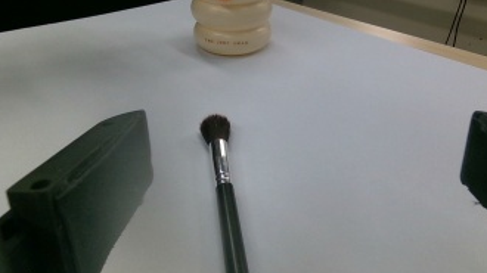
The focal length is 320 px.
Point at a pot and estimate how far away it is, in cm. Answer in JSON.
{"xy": [230, 8], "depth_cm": 36.7}
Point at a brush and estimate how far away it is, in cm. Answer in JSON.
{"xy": [223, 189], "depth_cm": 20.5}
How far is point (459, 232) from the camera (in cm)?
19.3
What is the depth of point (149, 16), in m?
0.533
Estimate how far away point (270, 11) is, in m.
0.403
